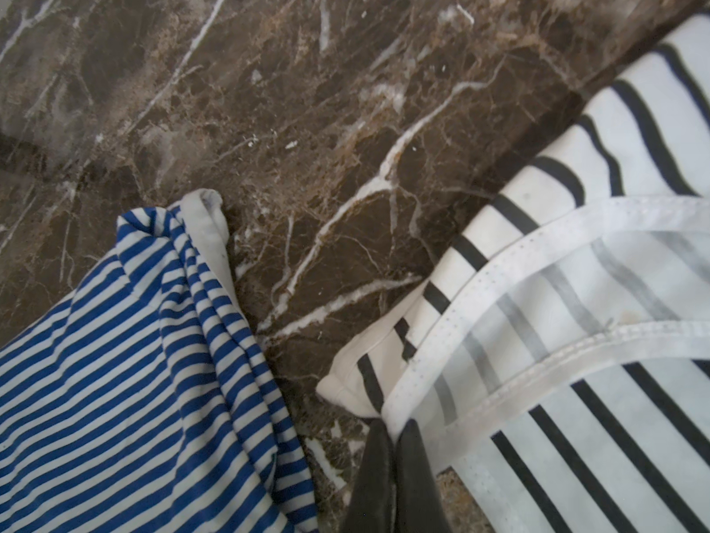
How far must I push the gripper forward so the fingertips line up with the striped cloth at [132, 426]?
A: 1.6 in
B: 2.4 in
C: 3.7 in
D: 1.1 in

A

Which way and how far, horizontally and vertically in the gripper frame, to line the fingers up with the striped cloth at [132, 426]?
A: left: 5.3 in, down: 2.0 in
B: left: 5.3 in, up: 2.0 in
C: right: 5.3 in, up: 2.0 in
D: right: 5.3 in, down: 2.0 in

A

